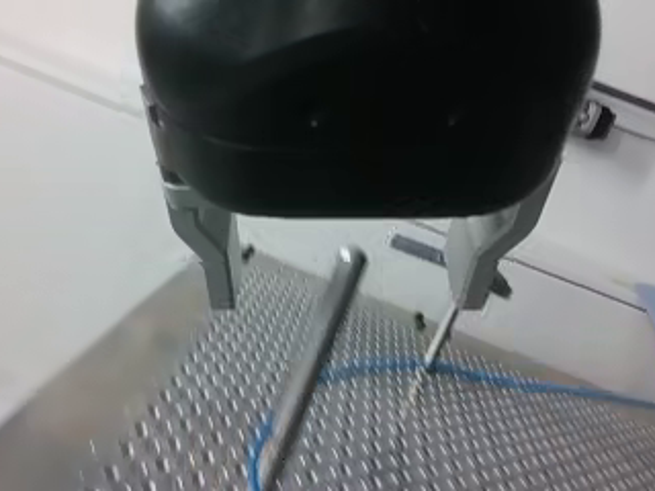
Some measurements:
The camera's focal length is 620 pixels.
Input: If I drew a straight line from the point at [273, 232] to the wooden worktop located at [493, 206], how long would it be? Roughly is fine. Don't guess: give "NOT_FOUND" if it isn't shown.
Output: NOT_FOUND
Input: the depth at the point at [224, 352]? Roughly is fine.
Output: Maybe 46 cm.
Input: Where along the depth axis is the point at [25, 60], counting from the camera? Roughly is fine.
Output: Roughly 122 cm from the viewpoint.
Input: Find an upright post. Give the pixel, then the depth in centimetres. Don't guess: give "NOT_FOUND" if it isn't shown.
Output: [310, 359], 24 cm
